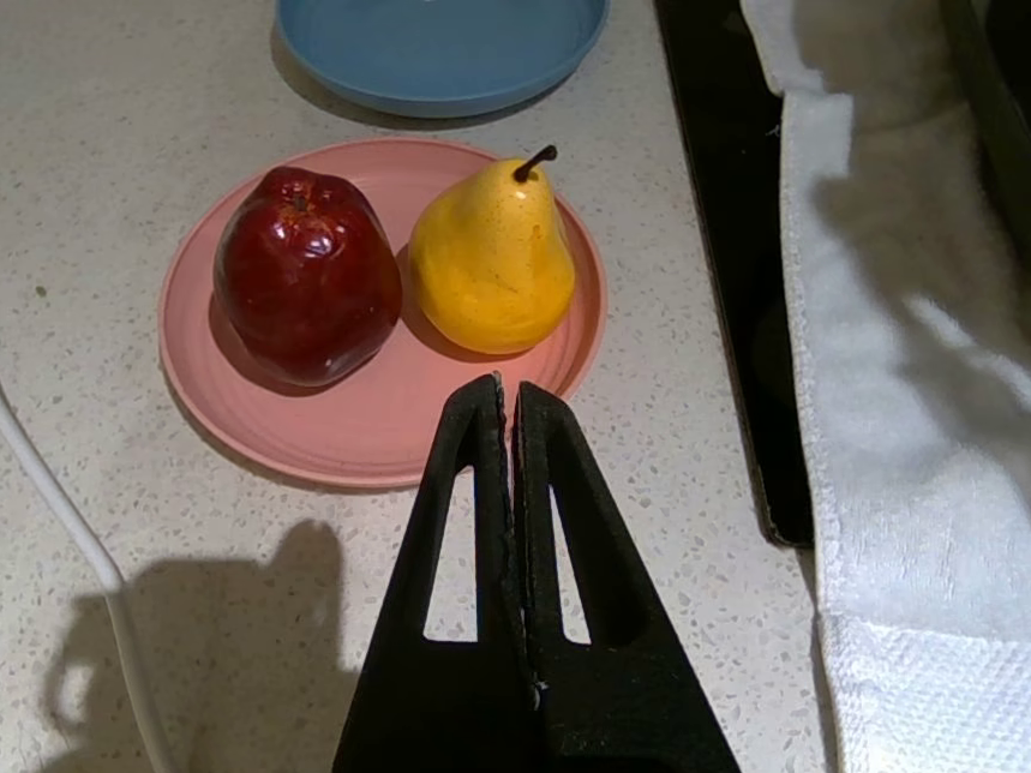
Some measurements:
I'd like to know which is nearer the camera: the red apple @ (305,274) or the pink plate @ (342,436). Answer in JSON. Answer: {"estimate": "red apple"}
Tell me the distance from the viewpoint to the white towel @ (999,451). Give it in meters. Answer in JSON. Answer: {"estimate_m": 0.304}
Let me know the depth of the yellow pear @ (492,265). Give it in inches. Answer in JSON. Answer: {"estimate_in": 12.4}
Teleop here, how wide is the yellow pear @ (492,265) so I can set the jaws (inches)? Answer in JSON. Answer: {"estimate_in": 2.6}
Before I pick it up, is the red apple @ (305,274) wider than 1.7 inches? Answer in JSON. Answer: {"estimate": true}
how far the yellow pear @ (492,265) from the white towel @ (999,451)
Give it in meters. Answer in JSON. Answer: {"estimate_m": 0.212}
